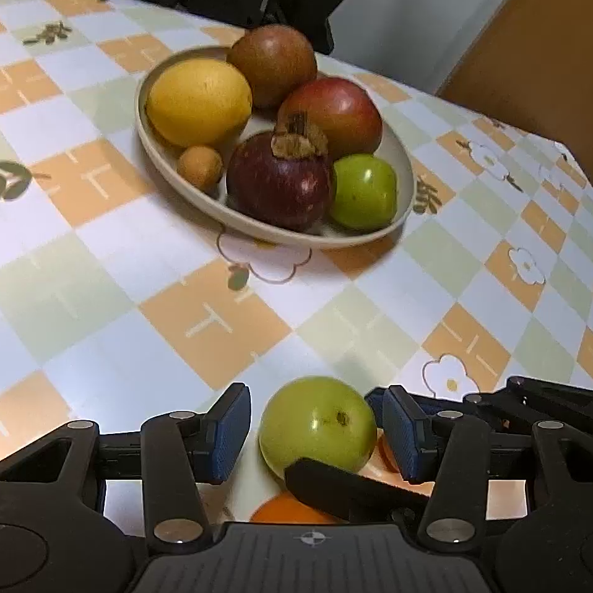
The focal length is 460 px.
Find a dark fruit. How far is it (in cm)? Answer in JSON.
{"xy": [280, 174], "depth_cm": 21.8}
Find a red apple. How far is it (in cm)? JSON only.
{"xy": [341, 108], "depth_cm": 26.4}
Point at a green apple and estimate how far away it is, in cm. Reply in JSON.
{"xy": [314, 418], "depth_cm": 15.9}
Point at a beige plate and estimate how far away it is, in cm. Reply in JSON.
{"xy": [314, 239], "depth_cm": 23.4}
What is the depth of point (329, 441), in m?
0.15
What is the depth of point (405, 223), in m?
0.32
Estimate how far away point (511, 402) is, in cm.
18.1
